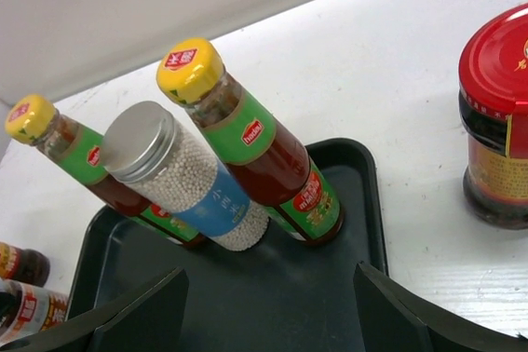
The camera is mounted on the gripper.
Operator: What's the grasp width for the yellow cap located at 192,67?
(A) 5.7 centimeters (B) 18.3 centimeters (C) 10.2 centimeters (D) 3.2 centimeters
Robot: (D)
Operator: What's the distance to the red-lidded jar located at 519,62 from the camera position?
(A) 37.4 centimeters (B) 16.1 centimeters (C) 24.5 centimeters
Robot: (B)
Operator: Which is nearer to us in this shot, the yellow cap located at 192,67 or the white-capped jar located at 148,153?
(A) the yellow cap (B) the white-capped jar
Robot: (A)
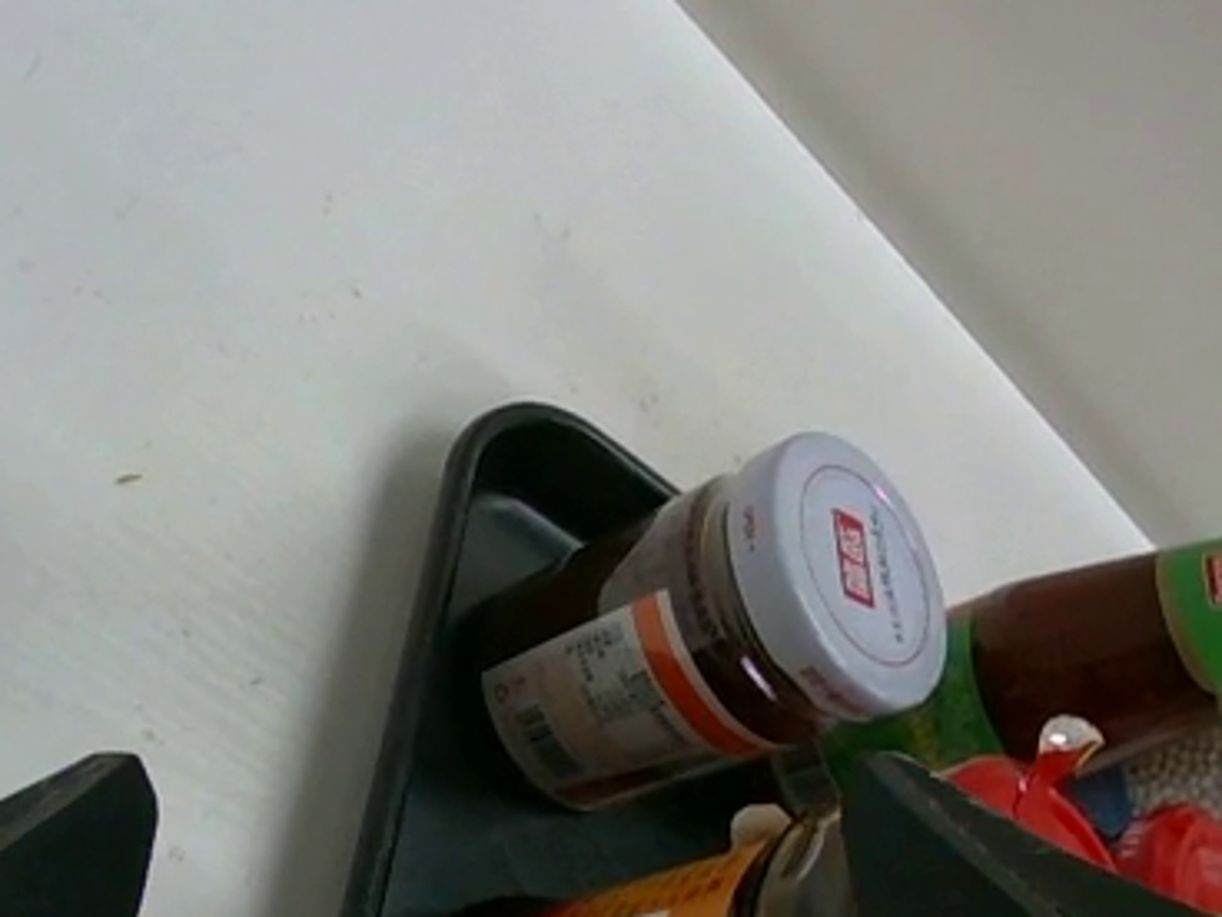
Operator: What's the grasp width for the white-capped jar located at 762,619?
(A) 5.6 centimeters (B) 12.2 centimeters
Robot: (A)
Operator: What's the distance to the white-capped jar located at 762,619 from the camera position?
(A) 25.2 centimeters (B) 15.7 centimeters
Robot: (A)
